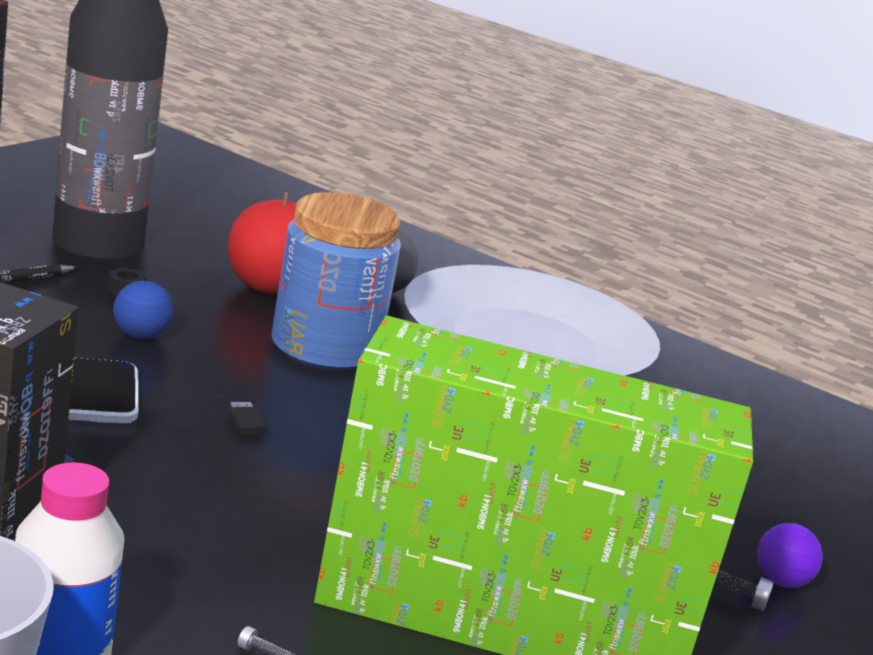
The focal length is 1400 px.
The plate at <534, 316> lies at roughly 119.9 cm from the camera.
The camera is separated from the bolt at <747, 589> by 85.4 cm.
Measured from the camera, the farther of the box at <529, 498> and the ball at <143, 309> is the ball.
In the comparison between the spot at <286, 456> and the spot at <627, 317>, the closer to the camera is the spot at <286, 456>.
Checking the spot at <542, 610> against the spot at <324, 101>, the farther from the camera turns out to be the spot at <324, 101>.
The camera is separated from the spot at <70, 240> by 114.5 cm.
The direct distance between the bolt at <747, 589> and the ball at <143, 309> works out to 46.0 cm.
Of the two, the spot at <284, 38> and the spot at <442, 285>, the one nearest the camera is the spot at <442, 285>.
